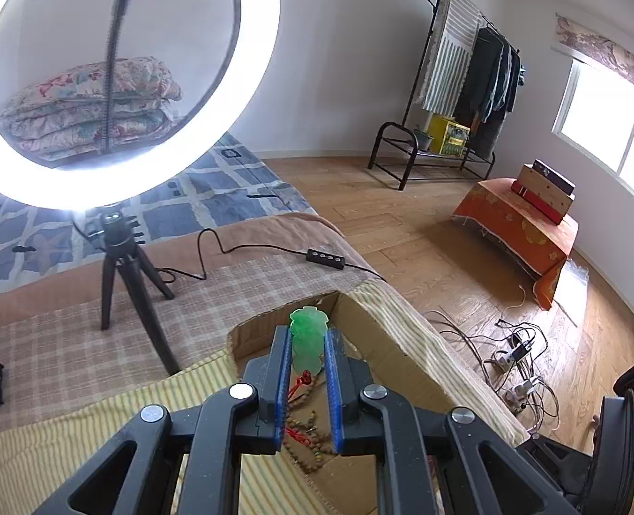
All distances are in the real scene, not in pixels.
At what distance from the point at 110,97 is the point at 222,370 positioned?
1.008ft

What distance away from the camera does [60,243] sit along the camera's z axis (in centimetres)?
40.7

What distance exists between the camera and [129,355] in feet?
0.960

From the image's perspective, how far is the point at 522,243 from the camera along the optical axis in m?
1.259

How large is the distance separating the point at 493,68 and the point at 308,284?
2136 millimetres

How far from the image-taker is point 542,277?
1.188 m

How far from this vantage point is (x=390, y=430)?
0.061 m

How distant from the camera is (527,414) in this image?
0.672 meters

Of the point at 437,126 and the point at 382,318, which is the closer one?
the point at 382,318

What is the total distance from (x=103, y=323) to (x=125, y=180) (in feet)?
0.765

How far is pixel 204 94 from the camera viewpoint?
19.3 cm

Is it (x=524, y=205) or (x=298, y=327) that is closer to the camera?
(x=298, y=327)

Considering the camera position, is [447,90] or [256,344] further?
[447,90]

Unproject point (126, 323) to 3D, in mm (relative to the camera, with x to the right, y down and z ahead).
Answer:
(-262, 90, 328)

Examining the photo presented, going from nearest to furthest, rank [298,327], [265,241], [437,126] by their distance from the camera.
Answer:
1. [298,327]
2. [265,241]
3. [437,126]

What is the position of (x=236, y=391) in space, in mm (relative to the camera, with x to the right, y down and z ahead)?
(-23, 39, 75)

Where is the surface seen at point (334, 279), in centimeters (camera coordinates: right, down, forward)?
(2.9, 3.6, 48.8)

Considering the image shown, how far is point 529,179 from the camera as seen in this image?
1390 millimetres

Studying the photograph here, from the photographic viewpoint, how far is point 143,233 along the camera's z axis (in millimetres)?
494

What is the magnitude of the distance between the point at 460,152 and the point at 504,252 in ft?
3.322

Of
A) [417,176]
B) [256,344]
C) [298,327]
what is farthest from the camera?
[417,176]

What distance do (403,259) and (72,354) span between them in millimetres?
1140

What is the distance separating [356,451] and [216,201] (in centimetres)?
64.2
